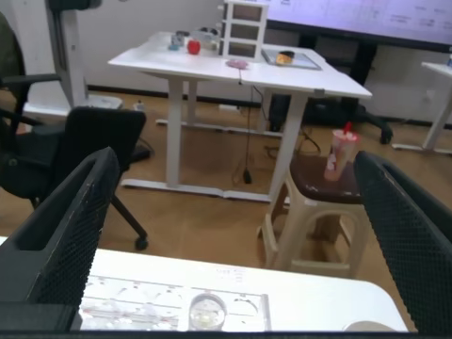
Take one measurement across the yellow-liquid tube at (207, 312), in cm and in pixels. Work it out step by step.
Actual size ≈ 3.5 cm
Opposite edges: (189, 312), (226, 312)
Size in the image = 226 - 189 = 37 px
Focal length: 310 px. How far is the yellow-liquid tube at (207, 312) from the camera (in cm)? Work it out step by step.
Distance = focal length · actual size / size in the image = 310 · 3.5 / 37 = 29.3 cm
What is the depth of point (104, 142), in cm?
92.6
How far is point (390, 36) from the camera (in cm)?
243.8
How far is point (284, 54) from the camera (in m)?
1.704
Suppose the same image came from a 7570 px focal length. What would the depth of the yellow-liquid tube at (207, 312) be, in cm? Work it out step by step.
Distance = focal length · actual size / size in the image = 7570 · 3.5 / 37 = 716.1 cm
